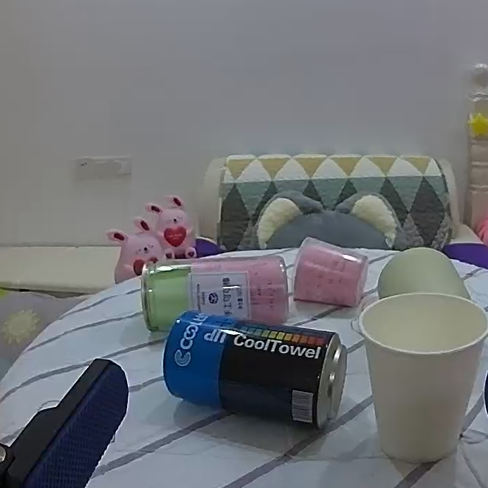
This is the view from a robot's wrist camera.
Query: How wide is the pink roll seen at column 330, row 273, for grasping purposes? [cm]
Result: Something like 7.1 cm.
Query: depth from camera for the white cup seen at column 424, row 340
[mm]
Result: 255 mm or so.
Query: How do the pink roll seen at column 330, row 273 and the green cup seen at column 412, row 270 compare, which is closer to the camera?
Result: Should be the green cup.
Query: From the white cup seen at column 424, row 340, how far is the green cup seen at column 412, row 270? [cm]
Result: About 11.0 cm.
